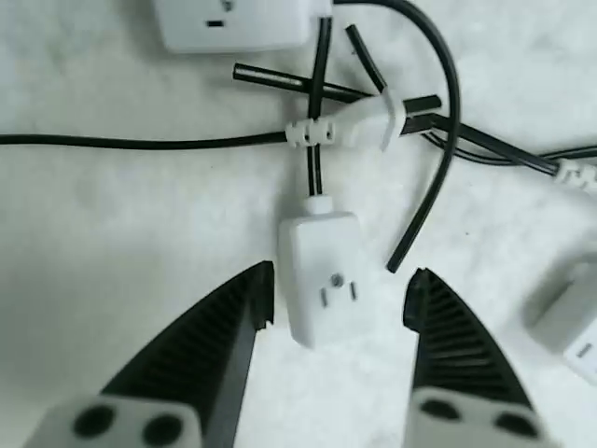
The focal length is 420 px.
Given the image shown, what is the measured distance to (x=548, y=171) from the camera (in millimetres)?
163

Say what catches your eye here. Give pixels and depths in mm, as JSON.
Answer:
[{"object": "white socket", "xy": [322, 280], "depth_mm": 158}, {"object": "tabletop", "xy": [112, 233], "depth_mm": 169}]

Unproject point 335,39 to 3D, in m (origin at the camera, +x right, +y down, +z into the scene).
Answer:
(0.010, -0.069, 0.157)

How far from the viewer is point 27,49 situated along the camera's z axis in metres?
0.154

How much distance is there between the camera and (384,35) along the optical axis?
15.8 cm

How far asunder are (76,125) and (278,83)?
7.9 cm

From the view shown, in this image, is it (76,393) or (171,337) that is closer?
(171,337)

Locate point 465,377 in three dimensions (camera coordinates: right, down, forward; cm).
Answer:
(3.2, 3.1, 8.6)

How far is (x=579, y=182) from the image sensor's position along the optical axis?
16.2 cm

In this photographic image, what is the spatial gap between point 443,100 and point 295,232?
0.077m

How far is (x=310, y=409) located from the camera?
0.616 feet

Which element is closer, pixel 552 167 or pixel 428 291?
pixel 428 291

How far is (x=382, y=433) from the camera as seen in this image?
0.629 feet

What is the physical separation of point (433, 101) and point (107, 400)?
135 millimetres

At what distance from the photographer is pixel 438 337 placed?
9.9 centimetres

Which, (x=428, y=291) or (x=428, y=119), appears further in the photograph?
(x=428, y=119)

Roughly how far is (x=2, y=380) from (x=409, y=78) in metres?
0.210

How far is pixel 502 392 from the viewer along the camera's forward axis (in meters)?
0.082
